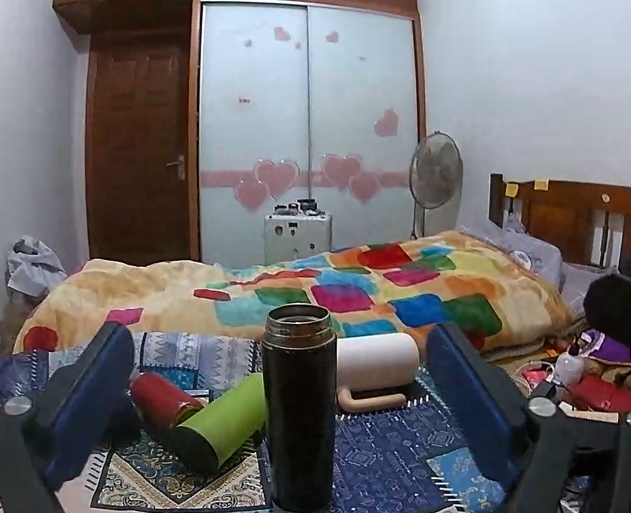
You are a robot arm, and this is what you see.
deeper of the colourful blanket at pixel (343, 297) and the green cup at pixel (220, 420)	the colourful blanket
depth margin the tan handle at pixel (372, 404) over the tall black flask at pixel (300, 407)	20.4 centimetres
which farther the point at (147, 21) vs the red cup at pixel (164, 398)	the point at (147, 21)
the point at (139, 277) camera range	101.7 centimetres
the point at (281, 486) depth	32.0 centimetres
more remote of the point at (377, 292) and the point at (233, 171)	the point at (233, 171)
